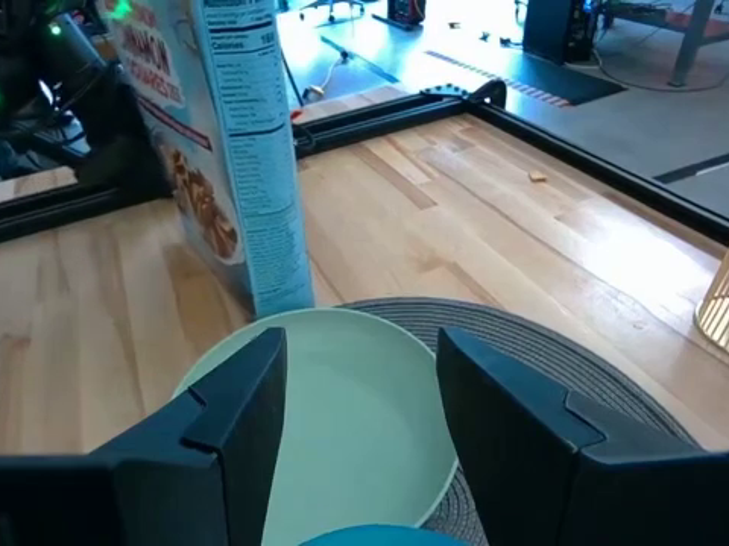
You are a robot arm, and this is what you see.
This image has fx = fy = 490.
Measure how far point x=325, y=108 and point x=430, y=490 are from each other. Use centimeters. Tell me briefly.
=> Straight line: 66.5 cm.
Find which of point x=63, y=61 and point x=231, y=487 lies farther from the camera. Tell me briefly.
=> Farther: point x=63, y=61
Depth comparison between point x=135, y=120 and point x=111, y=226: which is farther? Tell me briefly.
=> My answer is point x=111, y=226.
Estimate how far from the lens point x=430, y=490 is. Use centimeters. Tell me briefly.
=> I'd estimate 29.8 cm.
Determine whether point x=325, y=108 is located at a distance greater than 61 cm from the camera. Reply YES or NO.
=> YES
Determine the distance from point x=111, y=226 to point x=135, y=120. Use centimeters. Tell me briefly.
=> It's about 15.4 cm.
